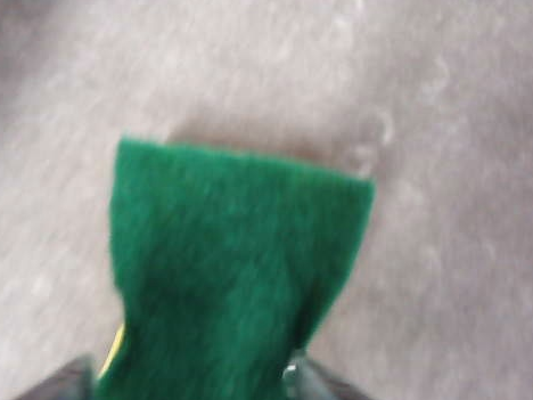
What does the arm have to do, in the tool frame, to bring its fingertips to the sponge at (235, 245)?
0.4 inches right, 1.1 inches up, 0.7 inches forward
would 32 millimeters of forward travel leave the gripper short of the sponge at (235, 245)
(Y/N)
N
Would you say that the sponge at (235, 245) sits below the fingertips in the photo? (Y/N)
N
